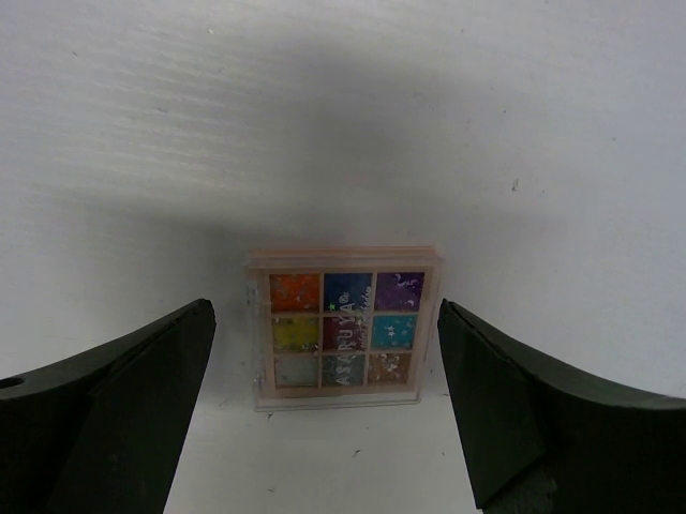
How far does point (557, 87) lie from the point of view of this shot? about 132 millimeters
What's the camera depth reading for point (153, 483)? about 104 millimeters
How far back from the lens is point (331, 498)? about 227 millimeters
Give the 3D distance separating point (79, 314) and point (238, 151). about 88 millimeters
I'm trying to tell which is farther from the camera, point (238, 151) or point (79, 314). point (79, 314)
